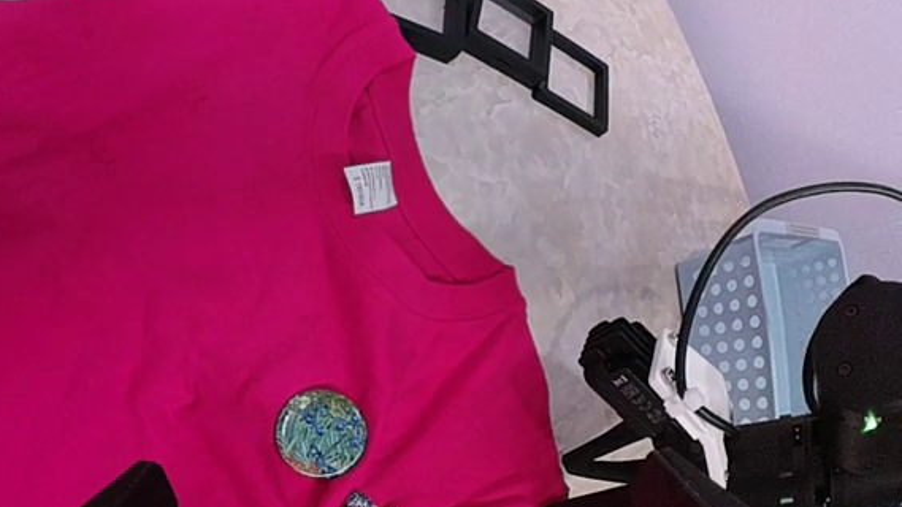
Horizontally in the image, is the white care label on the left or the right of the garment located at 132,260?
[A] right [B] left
[A]

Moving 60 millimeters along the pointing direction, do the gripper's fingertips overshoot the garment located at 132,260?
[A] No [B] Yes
[A]

